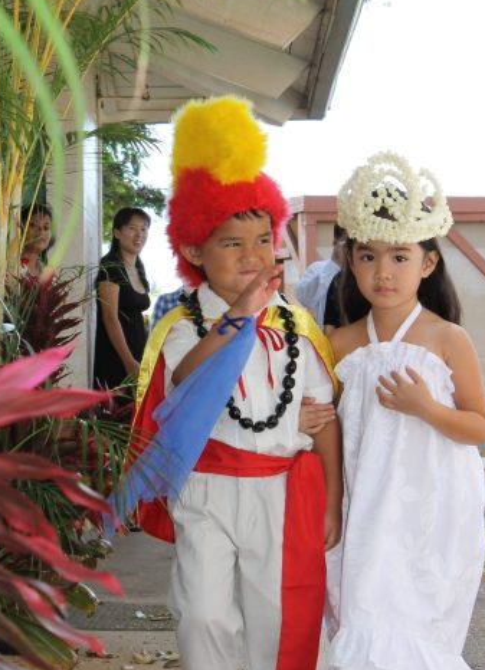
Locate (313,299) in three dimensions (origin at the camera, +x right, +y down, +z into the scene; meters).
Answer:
(0.40, -0.20, 7.06)

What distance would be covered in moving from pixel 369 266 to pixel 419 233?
169 millimetres

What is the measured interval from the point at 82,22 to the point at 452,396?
6.70 feet

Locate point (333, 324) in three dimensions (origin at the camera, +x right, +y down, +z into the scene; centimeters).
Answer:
(45, -5, 617)

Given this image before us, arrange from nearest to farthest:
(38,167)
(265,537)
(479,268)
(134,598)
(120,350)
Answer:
(265,537), (38,167), (134,598), (120,350), (479,268)

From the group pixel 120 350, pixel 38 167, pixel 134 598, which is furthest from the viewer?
pixel 120 350

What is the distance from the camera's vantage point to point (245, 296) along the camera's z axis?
3.31 m

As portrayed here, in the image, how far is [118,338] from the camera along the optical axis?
7.90 meters

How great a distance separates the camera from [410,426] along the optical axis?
3.43 metres

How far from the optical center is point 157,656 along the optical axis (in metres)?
4.79

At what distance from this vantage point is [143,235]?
27.2 feet

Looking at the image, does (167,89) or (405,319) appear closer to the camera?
(405,319)

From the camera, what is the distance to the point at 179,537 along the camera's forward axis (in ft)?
11.3

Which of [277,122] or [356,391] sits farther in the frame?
[277,122]

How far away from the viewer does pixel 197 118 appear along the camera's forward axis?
359 cm

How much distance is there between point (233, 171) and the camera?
3539mm

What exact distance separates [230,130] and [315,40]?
5.70 metres

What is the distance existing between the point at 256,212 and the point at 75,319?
878mm

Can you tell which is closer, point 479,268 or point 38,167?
point 38,167

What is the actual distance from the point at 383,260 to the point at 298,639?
1.07 meters

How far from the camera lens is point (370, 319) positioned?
11.9ft

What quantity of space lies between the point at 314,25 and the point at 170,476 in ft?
19.4

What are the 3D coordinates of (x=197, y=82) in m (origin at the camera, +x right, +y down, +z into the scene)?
(-0.36, -2.05, 10.08)
